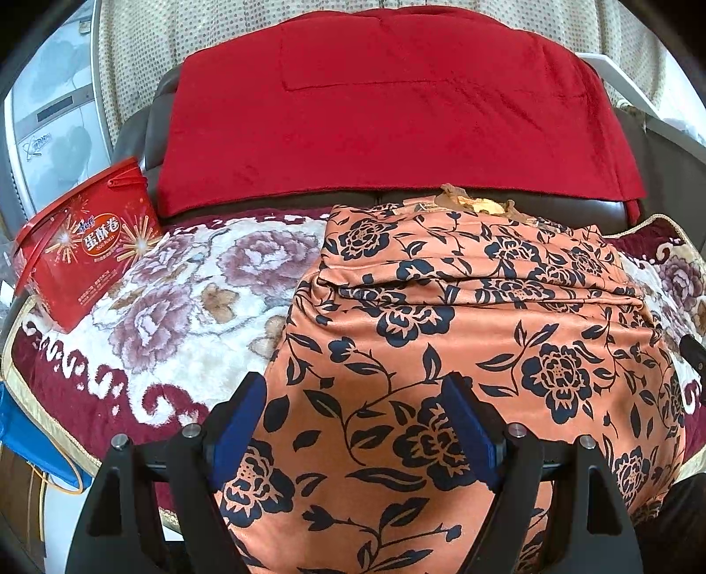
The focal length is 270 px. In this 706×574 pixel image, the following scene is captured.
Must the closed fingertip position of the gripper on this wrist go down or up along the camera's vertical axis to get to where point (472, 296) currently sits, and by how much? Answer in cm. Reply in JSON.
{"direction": "up", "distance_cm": 4.1}

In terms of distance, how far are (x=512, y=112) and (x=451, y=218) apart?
37.6 centimetres

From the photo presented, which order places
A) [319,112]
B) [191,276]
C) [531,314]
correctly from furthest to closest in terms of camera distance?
[319,112]
[191,276]
[531,314]

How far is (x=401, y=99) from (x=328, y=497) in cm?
63.0

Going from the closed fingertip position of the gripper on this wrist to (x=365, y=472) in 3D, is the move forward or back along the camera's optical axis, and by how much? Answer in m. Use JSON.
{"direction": "forward", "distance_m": 0.029}

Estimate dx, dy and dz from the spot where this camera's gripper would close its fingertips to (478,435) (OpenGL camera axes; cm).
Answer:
(4.2, -0.9, 5.6)

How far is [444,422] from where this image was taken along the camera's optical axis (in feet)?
0.57

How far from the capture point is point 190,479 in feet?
0.17

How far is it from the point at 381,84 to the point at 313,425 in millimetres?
610

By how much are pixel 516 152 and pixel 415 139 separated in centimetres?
21.6

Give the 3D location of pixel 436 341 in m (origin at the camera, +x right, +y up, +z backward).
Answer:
(0.071, -0.033, -0.221)

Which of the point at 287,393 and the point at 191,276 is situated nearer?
the point at 287,393

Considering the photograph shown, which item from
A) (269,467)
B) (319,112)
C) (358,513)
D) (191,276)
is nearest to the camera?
(358,513)

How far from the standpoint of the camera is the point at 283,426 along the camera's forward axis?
189mm

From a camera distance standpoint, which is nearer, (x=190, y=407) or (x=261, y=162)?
(x=190, y=407)

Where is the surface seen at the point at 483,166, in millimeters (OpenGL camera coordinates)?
(257, 266, -437)

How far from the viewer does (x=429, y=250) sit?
0.28 metres

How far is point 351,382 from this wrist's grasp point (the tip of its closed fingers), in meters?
0.09

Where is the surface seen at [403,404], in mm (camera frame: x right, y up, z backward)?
(39, -77, -194)

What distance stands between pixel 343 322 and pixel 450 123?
0.47 meters

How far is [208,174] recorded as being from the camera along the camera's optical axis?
504 millimetres

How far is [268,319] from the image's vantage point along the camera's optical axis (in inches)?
10.75

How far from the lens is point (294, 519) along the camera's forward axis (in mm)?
138

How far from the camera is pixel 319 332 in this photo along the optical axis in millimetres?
251

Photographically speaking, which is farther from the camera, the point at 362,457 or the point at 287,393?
the point at 287,393

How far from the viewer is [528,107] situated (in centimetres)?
38.6

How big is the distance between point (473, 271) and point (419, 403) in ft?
0.45
